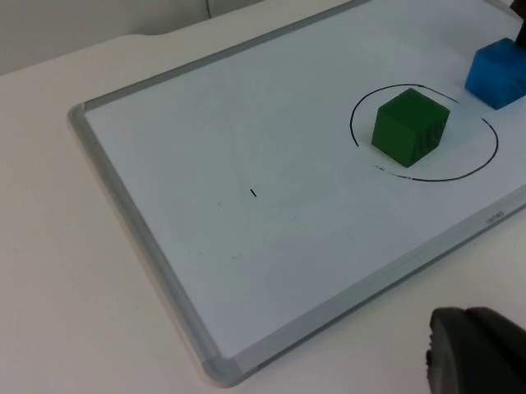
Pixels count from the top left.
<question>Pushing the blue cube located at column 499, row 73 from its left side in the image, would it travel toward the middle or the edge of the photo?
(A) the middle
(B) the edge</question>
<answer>(B) the edge</answer>
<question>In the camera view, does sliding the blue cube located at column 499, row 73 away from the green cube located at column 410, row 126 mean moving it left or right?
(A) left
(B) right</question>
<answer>(B) right</answer>
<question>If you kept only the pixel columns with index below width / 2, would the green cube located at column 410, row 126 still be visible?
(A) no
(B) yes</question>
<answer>(A) no</answer>
